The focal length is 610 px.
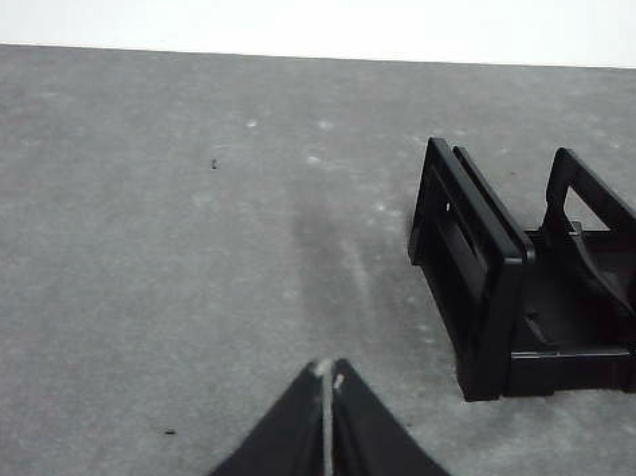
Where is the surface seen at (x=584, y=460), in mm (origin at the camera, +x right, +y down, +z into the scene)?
(111, 93, 254)

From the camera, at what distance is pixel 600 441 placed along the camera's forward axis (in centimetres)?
26.2

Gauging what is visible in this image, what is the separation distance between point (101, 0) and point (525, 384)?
0.59 metres

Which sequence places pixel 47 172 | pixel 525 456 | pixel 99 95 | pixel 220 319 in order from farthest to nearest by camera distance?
1. pixel 99 95
2. pixel 47 172
3. pixel 220 319
4. pixel 525 456

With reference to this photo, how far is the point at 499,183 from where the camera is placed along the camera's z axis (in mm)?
463

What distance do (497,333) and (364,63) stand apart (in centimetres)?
50.4

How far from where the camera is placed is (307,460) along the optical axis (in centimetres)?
9.4

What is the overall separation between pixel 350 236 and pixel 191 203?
111mm

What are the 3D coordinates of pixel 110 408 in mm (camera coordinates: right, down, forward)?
(-88, 73, 263)

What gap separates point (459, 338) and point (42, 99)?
1.438ft

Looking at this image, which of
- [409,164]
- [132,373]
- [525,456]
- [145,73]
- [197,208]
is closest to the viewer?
[525,456]

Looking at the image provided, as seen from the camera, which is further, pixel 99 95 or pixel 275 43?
pixel 275 43

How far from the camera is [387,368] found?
29.2cm

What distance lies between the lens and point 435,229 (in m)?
0.34

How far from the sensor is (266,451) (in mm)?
87

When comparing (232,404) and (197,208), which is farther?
(197,208)

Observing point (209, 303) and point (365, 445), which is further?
point (209, 303)

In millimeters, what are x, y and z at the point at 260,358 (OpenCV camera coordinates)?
(-27, 58, 292)

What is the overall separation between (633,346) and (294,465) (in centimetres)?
24.8

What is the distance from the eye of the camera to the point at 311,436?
9.5cm

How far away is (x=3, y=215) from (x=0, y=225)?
0.01m

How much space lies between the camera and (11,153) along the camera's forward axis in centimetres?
45.8

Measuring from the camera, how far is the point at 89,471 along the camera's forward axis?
23.7 cm
